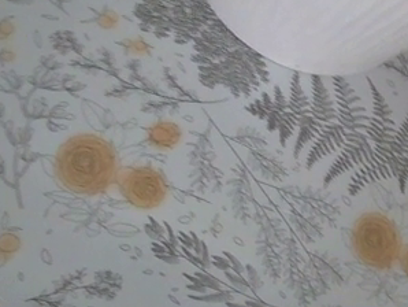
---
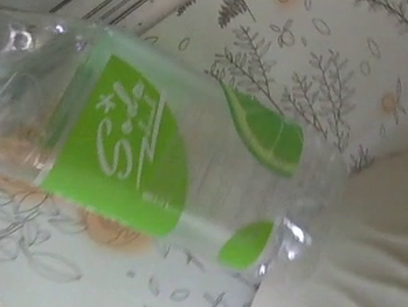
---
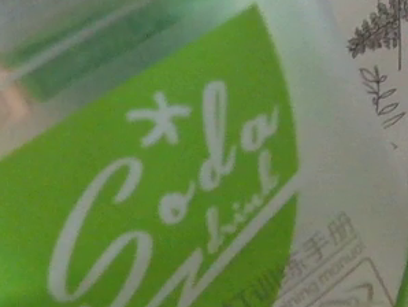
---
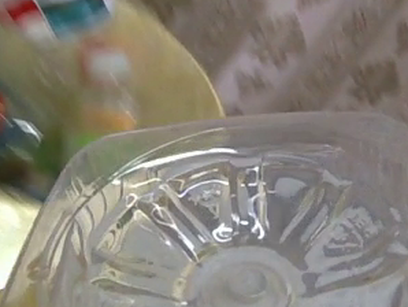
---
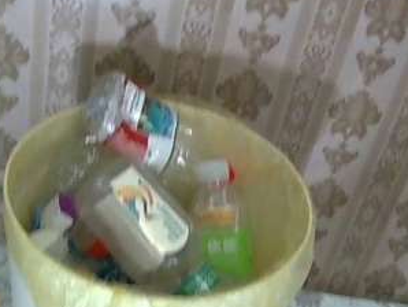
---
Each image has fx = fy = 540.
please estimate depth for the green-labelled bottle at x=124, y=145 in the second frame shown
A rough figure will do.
Estimated at 0.16m.
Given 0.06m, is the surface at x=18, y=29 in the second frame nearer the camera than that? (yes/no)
No.
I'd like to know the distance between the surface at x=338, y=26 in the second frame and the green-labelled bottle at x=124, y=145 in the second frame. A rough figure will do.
Close to 0.14m.
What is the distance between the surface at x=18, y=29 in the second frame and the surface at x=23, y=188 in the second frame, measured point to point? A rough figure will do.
About 0.07m.
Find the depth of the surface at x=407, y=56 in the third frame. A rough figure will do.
It's roughly 0.13m from the lens.
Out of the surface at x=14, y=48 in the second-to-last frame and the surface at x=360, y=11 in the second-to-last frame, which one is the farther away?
The surface at x=360, y=11 in the second-to-last frame lies farther out.
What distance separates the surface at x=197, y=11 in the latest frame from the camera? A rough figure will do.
0.58m from the camera.
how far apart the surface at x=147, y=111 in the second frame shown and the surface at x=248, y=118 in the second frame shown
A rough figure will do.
Just about 0.04m.
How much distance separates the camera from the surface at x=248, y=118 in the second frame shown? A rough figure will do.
I'd say 0.17m.
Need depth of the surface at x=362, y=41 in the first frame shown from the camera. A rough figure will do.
About 0.34m.
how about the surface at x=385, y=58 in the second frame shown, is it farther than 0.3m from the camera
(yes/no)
No.
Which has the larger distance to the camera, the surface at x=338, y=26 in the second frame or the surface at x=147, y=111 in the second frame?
The farther one is the surface at x=338, y=26 in the second frame.
